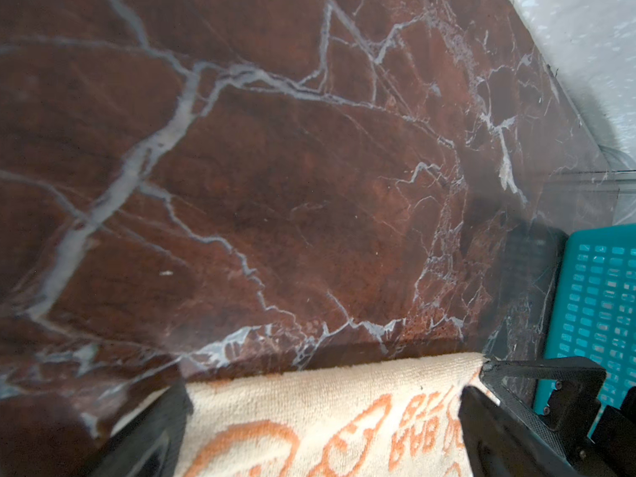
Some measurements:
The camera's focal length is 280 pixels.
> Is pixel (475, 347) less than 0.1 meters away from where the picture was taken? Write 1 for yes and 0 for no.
0
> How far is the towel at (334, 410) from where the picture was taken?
approximately 0.130 meters
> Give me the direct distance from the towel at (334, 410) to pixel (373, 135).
approximately 0.123 meters
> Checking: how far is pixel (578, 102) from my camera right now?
approximately 0.354 meters
